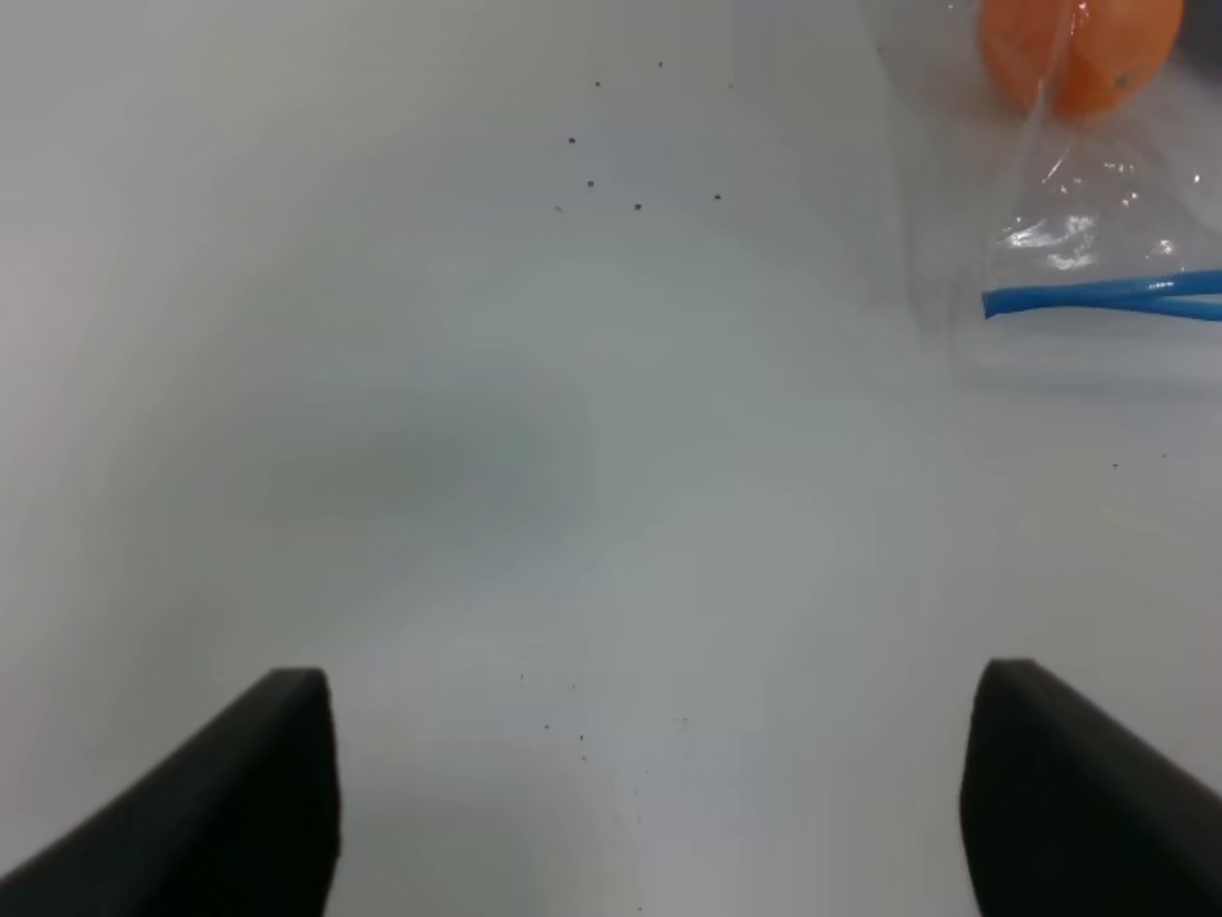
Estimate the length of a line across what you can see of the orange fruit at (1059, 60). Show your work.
Physical size: about 8.0 cm
Opposite edges: (984, 60), (1163, 60)
Size in pixels = 1163 - 984 = 179 px
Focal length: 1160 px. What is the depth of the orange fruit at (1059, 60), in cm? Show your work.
Depth = focal length * physical size / size in pixels = 1160 * 8.0 / 179 = 51.8 cm
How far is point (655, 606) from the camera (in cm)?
39.2
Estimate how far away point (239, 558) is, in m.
0.403
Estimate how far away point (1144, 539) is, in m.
0.403
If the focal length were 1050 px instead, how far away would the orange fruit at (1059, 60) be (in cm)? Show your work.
Depth = focal length * physical size / size in pixels = 1050 * 8.0 / 179 = 46.9 cm
